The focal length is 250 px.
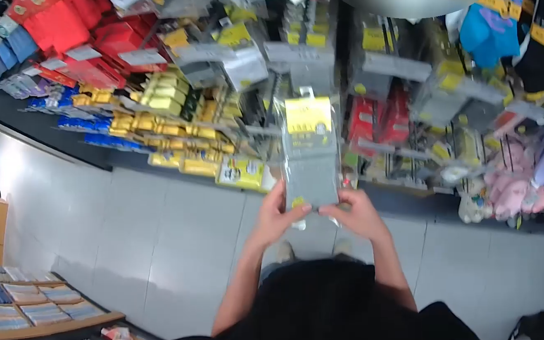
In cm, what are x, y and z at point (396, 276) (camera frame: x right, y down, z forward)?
(23.8, 20.0, 40.7)

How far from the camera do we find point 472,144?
0.597 metres

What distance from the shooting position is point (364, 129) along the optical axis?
0.804 metres

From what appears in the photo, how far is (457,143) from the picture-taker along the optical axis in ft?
2.170

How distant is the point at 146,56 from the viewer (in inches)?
15.78

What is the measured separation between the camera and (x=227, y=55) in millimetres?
376

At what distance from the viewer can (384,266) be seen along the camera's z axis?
414 mm

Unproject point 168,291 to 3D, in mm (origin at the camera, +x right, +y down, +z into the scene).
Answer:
(-682, 816, 1451)

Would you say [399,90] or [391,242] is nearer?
[391,242]

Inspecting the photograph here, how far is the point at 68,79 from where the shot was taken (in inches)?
26.99

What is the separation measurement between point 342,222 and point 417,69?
0.929 feet

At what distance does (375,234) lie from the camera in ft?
1.374

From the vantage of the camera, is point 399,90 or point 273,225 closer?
point 273,225

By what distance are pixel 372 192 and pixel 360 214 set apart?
49.55 inches

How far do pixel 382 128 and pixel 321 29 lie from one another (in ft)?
1.431

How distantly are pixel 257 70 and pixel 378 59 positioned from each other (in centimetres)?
35.0

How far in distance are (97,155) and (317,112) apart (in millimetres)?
2156

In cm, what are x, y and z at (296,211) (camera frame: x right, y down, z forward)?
(4.2, 7.1, 43.1)

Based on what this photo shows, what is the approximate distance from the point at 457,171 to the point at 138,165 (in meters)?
1.993

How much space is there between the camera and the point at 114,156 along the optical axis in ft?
5.938
